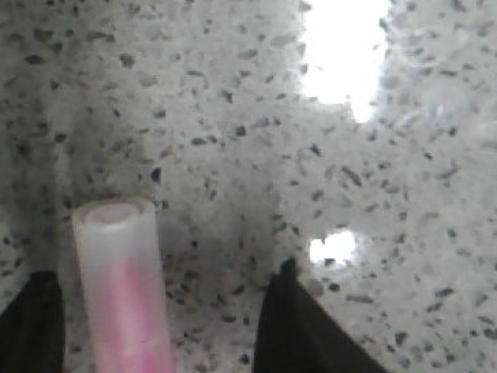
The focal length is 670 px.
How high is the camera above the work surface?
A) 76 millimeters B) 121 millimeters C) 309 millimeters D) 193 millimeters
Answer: B)
